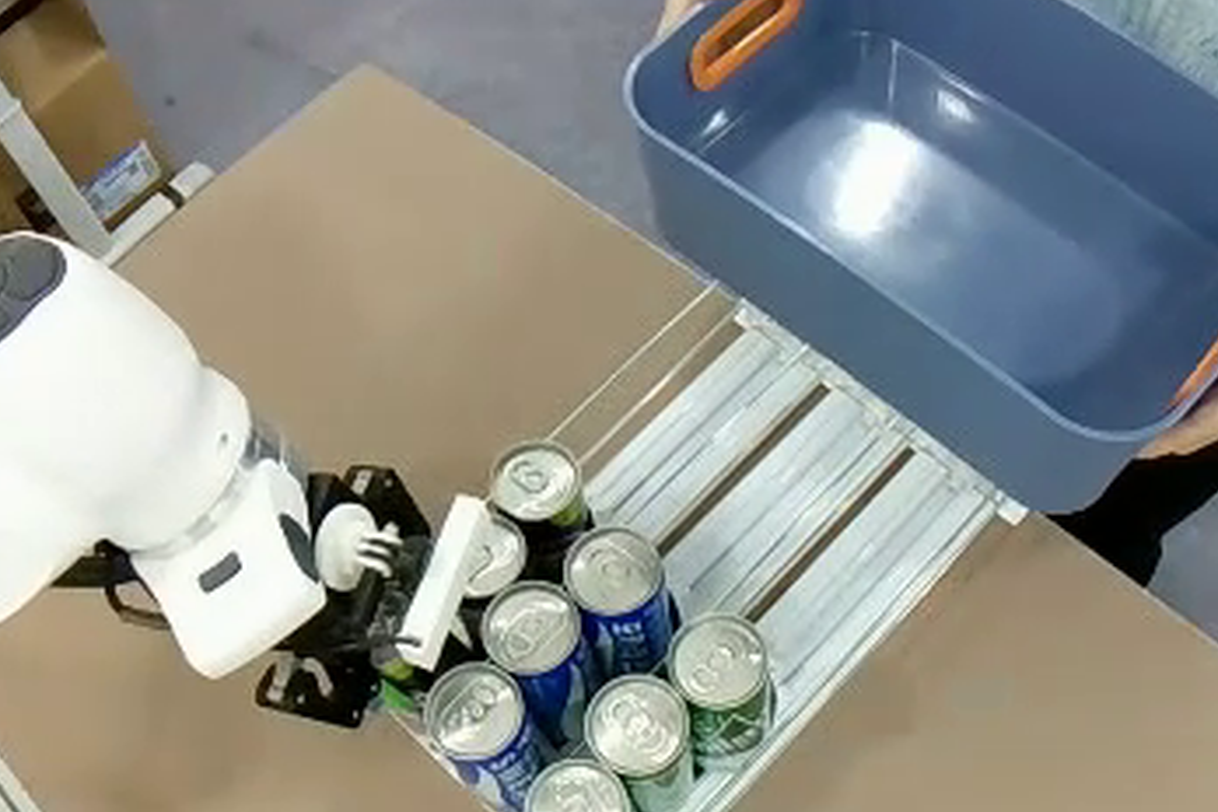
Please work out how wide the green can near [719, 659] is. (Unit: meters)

0.044

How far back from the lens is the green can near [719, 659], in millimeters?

633

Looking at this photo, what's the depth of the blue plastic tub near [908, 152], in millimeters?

660

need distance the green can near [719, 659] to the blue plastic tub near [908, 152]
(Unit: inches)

11.5

